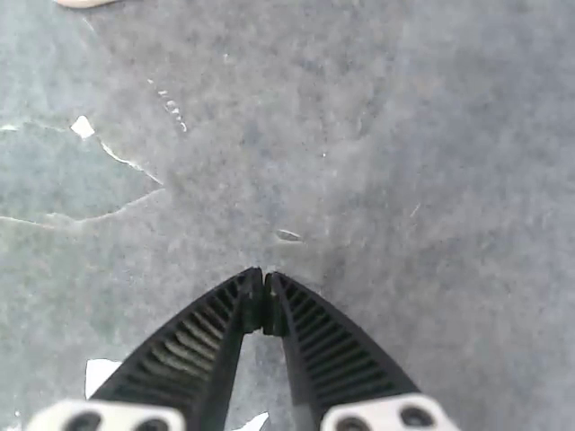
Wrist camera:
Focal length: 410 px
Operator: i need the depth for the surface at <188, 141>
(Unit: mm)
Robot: 144 millimetres
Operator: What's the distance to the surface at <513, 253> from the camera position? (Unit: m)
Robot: 0.132 metres
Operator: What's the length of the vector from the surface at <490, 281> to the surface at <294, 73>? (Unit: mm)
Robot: 95 millimetres
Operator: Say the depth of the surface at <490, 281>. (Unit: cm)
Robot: 13.2 centimetres
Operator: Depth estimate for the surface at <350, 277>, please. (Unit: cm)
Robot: 13.6 centimetres
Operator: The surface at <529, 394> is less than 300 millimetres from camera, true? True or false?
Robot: true
